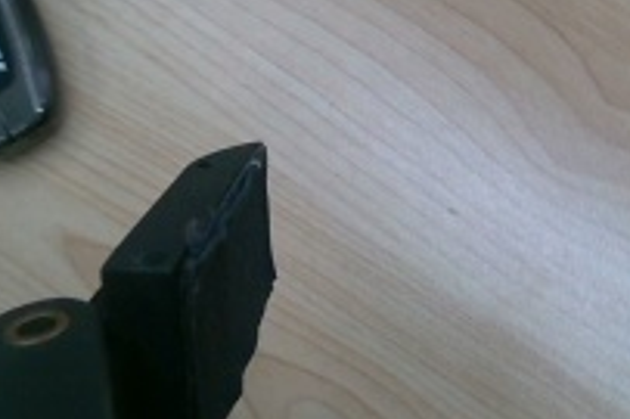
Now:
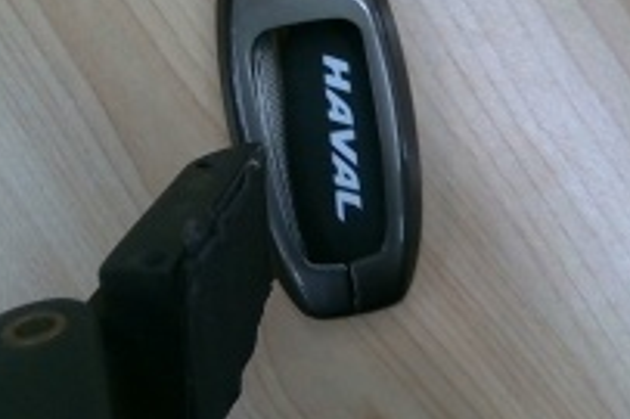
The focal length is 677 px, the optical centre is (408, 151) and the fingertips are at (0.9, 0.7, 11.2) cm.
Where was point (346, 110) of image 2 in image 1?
out of view
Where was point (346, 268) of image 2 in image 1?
out of view
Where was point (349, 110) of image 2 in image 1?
out of view
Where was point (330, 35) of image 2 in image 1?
out of view
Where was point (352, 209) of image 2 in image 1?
out of view
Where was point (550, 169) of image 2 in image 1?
[165, 7]
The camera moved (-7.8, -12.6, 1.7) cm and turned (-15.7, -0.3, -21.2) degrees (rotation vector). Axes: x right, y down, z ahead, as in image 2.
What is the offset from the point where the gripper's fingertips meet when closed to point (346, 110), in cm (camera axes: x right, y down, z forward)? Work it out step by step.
Same point in image 1: out of view, so can't triangulate
Depth ≈ 15.0 cm
Right of the camera = (x − centre x) × depth / focal length = (346 − 408) × 15.0 / 677 = -1.4 cm
Down from the camera = (y − centre y) × depth / focal length = (110 − 151) × 15.0 / 677 = -0.9 cm
Offset = (right, down, depth) − fingertips = (-1.4, -0.9, 15.0) − (0.9, 0.7, 11.2) = (-2.3, -1.6, 3.8) cm
Between the fingers? no
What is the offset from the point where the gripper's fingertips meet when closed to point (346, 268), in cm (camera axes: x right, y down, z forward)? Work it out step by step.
Same point in image 1: out of view, so can't triangulate
Depth ≈ 14.9 cm
Right of the camera = (x − centre x) × depth / focal length = (346 − 408) × 14.9 / 677 = -1.4 cm
Down from the camera = (y − centre y) × depth / focal length = (268 − 151) × 14.9 / 677 = 2.6 cm
Offset = (right, down, depth) − fingertips = (-1.4, 2.6, 14.9) − (0.9, 0.7, 11.2) = (-2.3, 1.9, 3.7) cm
Between the fingers? no
